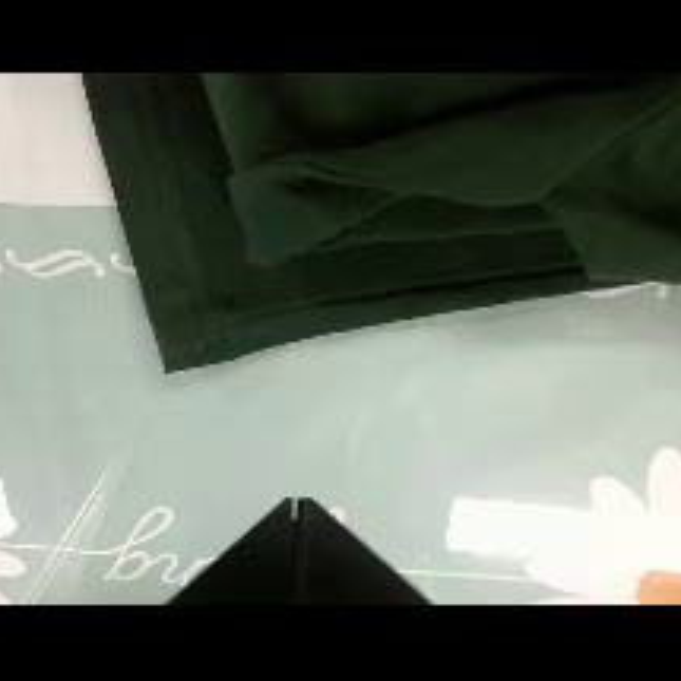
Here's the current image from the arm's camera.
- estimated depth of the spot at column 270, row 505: 28.6 cm.
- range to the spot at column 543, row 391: 26.5 cm.
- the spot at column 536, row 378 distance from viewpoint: 26.3 cm.
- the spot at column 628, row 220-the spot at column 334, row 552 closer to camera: The spot at column 334, row 552.
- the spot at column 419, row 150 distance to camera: 23.4 cm.
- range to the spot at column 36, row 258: 24.8 cm.
